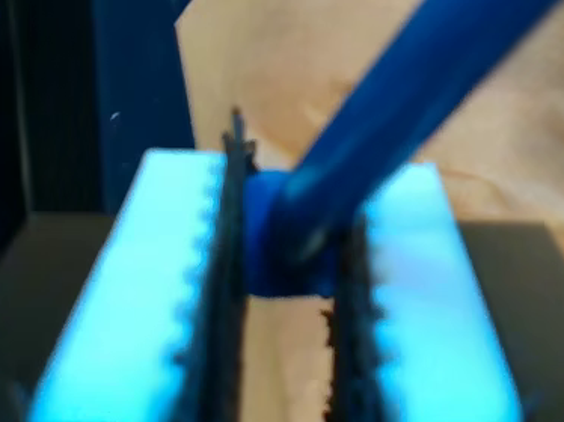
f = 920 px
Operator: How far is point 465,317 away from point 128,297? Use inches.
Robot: approximately 1.2 in
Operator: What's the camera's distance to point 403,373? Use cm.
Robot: approximately 7.3 cm
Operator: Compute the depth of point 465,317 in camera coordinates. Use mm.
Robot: approximately 80 mm
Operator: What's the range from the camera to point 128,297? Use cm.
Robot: approximately 8.2 cm
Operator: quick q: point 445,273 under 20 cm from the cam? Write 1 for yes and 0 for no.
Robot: 1
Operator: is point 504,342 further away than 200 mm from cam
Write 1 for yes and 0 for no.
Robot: 0
